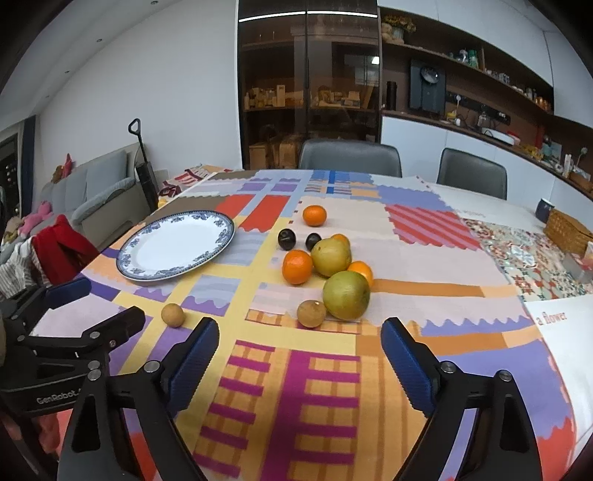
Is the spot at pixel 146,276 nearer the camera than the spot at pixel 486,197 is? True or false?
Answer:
True.
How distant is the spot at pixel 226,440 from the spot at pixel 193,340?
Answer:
110 millimeters.
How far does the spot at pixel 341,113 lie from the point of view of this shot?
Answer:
1166 millimeters.
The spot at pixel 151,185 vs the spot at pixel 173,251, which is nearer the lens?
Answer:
The spot at pixel 173,251.
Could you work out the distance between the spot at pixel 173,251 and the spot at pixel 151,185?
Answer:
1799 millimeters.
